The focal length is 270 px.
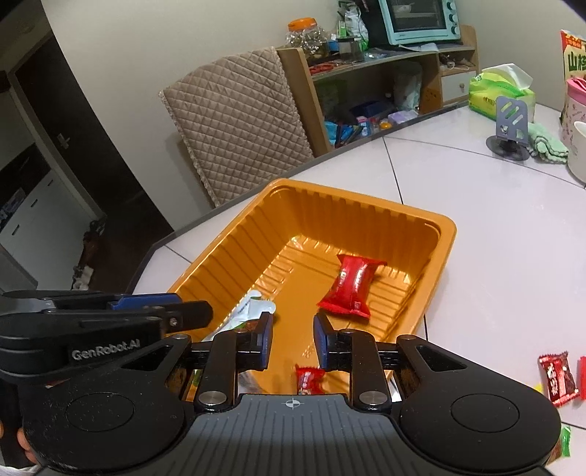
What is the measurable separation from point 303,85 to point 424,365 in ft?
3.02

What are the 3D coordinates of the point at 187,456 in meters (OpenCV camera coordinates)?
(-0.020, 0.038, 0.038)

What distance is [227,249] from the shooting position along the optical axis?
0.942 ft

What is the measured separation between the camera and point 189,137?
85.6 cm

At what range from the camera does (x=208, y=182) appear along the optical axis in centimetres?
97.5

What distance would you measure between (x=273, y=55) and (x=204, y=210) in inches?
32.72

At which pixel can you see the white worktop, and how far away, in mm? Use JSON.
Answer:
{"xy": [513, 256], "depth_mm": 233}

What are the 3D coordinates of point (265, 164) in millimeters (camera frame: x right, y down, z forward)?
(-102, -342, 1015)

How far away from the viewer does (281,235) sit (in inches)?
13.22

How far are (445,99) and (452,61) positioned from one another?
22.2cm

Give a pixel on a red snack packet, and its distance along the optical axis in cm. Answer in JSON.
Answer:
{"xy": [350, 284], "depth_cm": 23.8}

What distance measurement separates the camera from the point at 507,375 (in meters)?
0.17

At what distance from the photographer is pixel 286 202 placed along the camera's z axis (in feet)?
1.06

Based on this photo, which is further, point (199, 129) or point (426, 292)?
point (199, 129)

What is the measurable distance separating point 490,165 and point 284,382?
1.396 feet

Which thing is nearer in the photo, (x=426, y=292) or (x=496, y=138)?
(x=426, y=292)

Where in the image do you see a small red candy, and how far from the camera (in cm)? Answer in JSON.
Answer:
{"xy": [308, 379], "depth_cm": 20.7}

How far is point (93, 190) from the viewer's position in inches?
90.29

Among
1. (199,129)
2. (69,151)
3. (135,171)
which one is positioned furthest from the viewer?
(69,151)

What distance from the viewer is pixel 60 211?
184.3 cm
